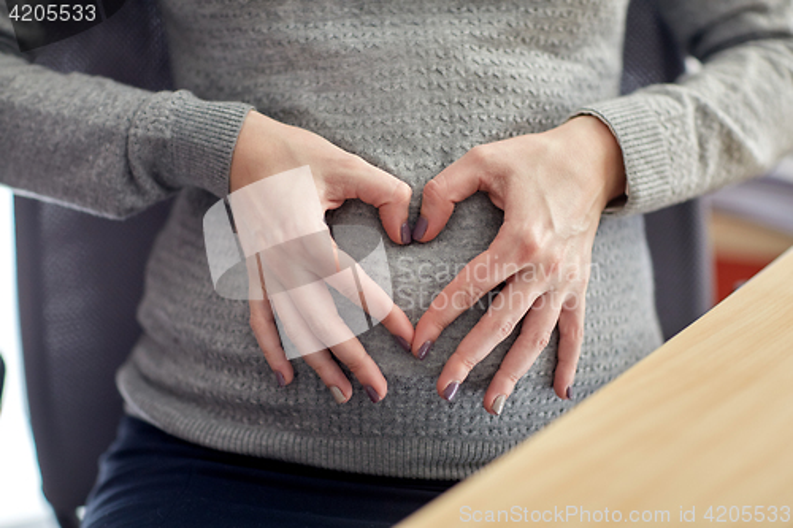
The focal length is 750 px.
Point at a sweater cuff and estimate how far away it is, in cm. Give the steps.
Location: (636, 151)
Opposite edges: (619, 97), (657, 208)
Size in the image = √((657 − 619)² + (208 − 97)²) = 117 px
True size ≈ 7.3 cm
Depth = focal length × true size ÷ size in the image = 750 × 7.3 ÷ 117 = 46.8 cm
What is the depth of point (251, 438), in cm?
47.3
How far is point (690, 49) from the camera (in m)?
0.604
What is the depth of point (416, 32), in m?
0.471
